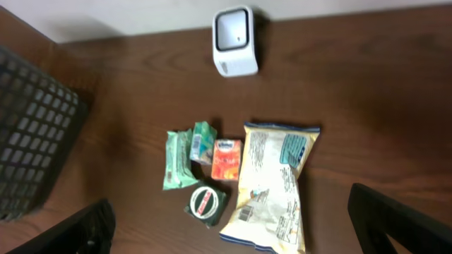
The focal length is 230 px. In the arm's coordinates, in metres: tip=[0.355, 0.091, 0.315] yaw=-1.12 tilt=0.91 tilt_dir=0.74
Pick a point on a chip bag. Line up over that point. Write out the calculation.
Chip bag: pixel (272, 186)
Spot straight below the gripper: (289, 225)
Gap right in the picture ≈ -0.022 m
Gap up in the picture ≈ 0.057 m
Picture right, in the arm's axes = (cos(yaw), sin(yaw)) = (cos(-1.12), sin(-1.12)) = (0.436, -0.900)
Picture up, in the arm's axes = (-sin(yaw), cos(yaw)) = (0.900, 0.436)
Move = gap right × picture right + gap up × picture up = -0.022 × (0.436, -0.900) + 0.057 × (0.900, 0.436) = (0.042, 0.045) m
New position = tip + move = (0.355, 0.091) + (0.042, 0.045) = (0.397, 0.136) m
Distance to move = √(0.042² + 0.045²) = 0.062 m
Lined up to begin with (within 0.02 m)? 0.062 ≥ 0.02, so no
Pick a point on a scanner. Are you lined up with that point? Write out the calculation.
Scanner: pixel (234, 41)
Spot straight below the gripper: (289, 225)
Gap right in the picture ≈ -0.067 m
Gap up in the picture ≈ 0.340 m
Picture right, in the arm's axes = (cos(yaw), sin(yaw)) = (cos(-1.12), sin(-1.12)) = (0.436, -0.900)
Picture up, in the arm's axes = (-sin(yaw), cos(yaw)) = (0.900, 0.436)
Move = gap right × picture right + gap up × picture up = -0.067 × (0.436, -0.900) + 0.340 × (0.900, 0.436) = (0.277, 0.209) m
New position = tip + move = (0.355, 0.091) + (0.277, 0.209) = (0.632, 0.300) m
Distance to move = √(0.277² + 0.209²) = 0.347 m
Lined up (within 0.02 m)? 0.347 ≥ 0.02, so no
